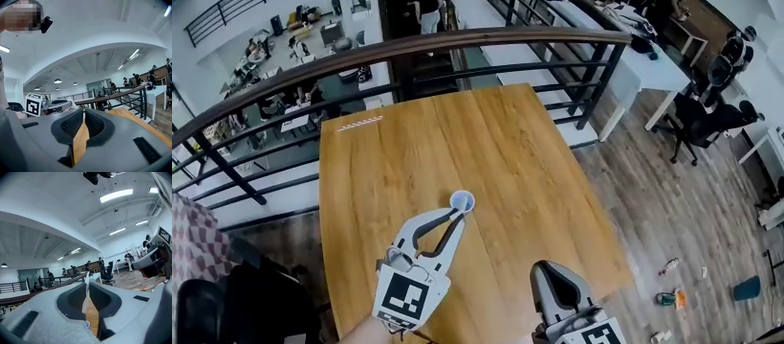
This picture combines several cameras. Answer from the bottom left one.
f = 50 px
I want to know how far the spot at pixel (44, 264) is from the camera. (in metres)
=> 4.86
Depth check: which is nearer the camera, the spot at pixel (110, 255) or the spot at pixel (120, 221)?
=> spot at pixel (120, 221)
So how far away from us is the spot at pixel (44, 260) in this picture? (in metres)
=> 4.98
Tell me how far it is between the spot at pixel (48, 265) and the spot at pixel (104, 250). (in metres)
=> 6.42
For this image, is the spot at pixel (104, 250) less than 2m away from the camera? Yes or no?
=> no
Depth-wise, how much farther is the spot at pixel (48, 265) than the spot at pixel (115, 279)? (in metres)
=> 2.59
Now find how far the spot at pixel (44, 264) is from the spot at pixel (120, 221). (in metres)
=> 8.28
